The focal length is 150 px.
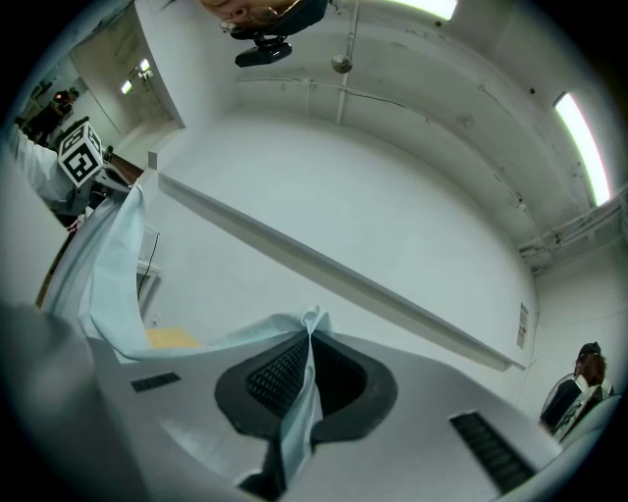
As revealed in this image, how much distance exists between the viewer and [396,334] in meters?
0.870

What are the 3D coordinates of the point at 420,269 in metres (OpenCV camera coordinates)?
(0.727, 0.091, 0.877)

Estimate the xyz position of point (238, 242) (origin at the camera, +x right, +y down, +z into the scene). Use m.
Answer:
(-0.558, -0.098, 1.041)

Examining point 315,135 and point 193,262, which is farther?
point 315,135

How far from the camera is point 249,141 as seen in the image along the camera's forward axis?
1.229m

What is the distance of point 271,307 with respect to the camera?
35.79 inches

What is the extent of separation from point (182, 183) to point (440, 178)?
2.652 metres

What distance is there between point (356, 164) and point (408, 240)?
31.23 inches

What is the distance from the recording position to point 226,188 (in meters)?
1.013

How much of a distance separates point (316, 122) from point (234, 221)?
4.918 ft

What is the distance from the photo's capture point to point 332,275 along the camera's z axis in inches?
39.02

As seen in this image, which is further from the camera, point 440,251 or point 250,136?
point 250,136

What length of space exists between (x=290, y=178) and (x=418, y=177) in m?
1.225

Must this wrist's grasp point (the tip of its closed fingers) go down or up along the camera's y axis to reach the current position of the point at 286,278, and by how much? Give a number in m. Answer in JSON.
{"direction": "down", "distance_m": 0.102}

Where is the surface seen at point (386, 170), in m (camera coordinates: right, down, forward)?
(0.667, -0.787, 1.170)

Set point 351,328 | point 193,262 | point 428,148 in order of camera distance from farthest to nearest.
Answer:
point 428,148 → point 193,262 → point 351,328

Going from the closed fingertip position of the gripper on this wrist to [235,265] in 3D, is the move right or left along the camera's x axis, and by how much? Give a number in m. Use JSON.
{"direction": "left", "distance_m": 0.544}

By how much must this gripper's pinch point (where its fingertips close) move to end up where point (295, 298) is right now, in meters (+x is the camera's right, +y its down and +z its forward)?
(-0.106, 0.225, 0.828)

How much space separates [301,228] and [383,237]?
544 millimetres

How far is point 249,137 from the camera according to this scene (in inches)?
49.42

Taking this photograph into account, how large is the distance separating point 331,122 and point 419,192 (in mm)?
1312

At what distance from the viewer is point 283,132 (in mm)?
1291

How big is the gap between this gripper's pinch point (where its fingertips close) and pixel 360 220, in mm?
969

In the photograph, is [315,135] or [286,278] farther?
[315,135]

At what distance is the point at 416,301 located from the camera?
0.806m

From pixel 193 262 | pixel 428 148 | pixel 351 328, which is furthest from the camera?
pixel 428 148

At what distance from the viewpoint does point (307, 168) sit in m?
1.110
